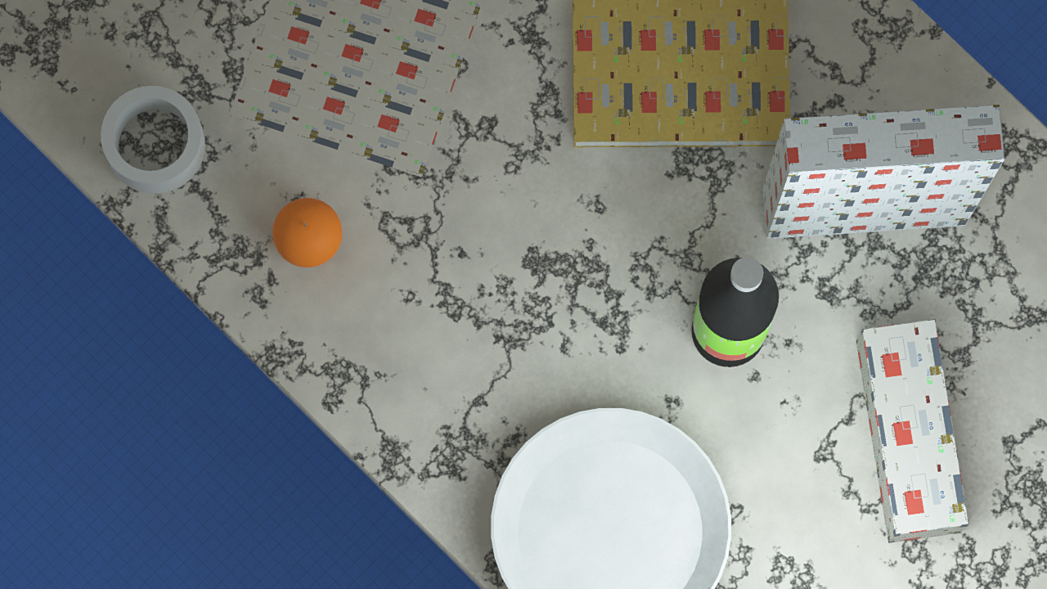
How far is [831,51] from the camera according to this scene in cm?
368.4

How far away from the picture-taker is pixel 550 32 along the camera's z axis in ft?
12.096

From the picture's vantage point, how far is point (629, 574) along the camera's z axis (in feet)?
11.733

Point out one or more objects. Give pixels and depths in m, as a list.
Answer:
- box (881, 171): 3.368 m
- bottle (734, 312): 3.407 m

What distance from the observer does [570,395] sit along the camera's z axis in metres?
3.615

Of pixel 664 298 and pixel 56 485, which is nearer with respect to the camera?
pixel 664 298

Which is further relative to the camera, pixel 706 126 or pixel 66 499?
pixel 66 499

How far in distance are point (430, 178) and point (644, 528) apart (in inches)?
16.63

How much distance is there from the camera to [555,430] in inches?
140.54

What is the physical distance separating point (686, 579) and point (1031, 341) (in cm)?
42.9

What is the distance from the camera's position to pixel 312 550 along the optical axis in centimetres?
429.1

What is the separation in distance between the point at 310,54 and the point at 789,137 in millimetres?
582

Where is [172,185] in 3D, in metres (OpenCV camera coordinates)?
(-0.359, -0.112, 3.634)

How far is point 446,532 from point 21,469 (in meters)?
0.896

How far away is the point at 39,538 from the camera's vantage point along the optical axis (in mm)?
4293

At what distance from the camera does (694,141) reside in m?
3.640

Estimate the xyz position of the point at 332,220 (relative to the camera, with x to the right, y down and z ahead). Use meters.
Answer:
(-0.193, -0.075, 3.593)
